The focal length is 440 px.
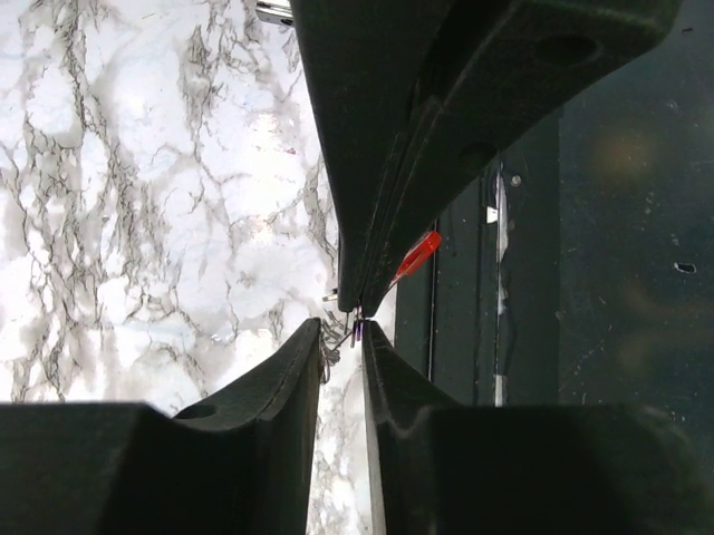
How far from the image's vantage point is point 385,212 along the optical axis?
0.108 meters

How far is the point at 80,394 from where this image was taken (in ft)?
1.270

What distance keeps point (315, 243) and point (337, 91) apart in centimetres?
34.2

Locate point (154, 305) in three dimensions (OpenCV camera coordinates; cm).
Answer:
(-18.8, 3.0, 39.8)

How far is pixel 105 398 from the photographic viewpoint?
389mm

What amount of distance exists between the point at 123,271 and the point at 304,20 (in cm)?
39.9

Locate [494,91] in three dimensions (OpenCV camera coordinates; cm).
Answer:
(2.2, -2.9, 7.0)

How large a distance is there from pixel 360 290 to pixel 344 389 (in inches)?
11.39

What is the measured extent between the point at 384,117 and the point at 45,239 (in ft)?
1.406

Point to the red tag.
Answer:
(418, 254)

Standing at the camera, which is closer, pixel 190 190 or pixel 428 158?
pixel 428 158

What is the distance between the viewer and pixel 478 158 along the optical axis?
9.0 centimetres

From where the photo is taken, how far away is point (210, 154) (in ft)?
1.357

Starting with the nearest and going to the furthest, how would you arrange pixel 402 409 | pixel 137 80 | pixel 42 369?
pixel 402 409, pixel 42 369, pixel 137 80

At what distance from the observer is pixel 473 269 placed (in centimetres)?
42.7

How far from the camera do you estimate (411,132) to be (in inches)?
3.38

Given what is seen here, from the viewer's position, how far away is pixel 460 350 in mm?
419
